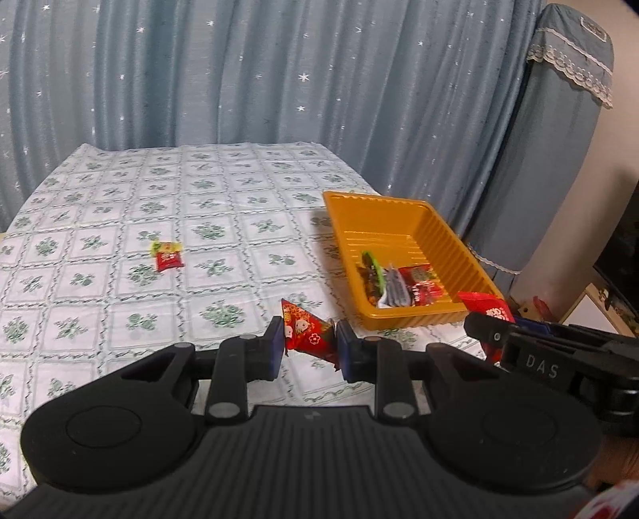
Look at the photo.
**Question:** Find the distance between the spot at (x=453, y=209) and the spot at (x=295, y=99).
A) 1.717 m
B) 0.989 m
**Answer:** B

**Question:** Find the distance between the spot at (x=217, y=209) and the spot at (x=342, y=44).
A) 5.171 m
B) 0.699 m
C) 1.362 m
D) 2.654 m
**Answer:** B

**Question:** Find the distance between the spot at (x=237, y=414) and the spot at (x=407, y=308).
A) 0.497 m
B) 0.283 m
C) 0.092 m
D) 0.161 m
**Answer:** B

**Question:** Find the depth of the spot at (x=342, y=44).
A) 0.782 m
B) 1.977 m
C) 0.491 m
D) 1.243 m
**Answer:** A

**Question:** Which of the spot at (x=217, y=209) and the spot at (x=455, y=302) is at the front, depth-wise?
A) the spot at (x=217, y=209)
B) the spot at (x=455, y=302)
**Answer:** B

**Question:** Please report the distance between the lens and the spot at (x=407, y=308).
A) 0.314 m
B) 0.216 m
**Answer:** A

